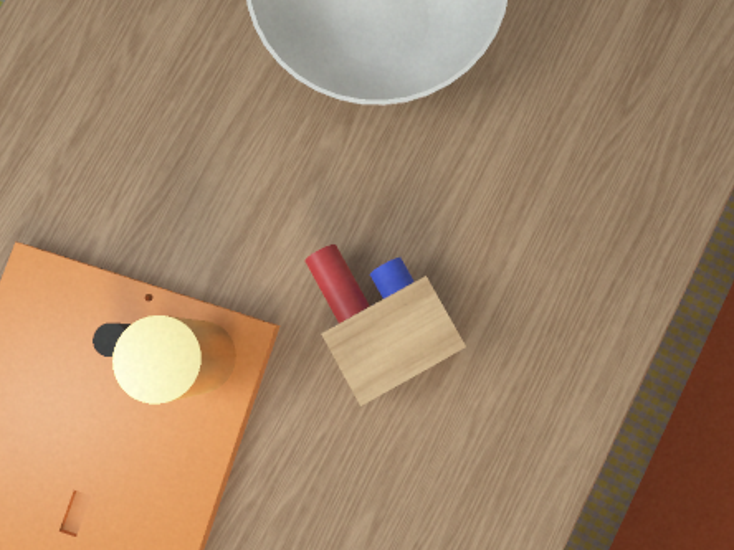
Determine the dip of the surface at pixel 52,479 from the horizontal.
about 0 degrees
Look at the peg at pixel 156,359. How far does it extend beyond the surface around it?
about 69 mm
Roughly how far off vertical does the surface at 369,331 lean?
about 90 degrees
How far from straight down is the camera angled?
about 8 degrees
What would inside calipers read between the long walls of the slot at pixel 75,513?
about 13 mm
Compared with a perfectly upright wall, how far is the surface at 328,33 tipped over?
about 80 degrees
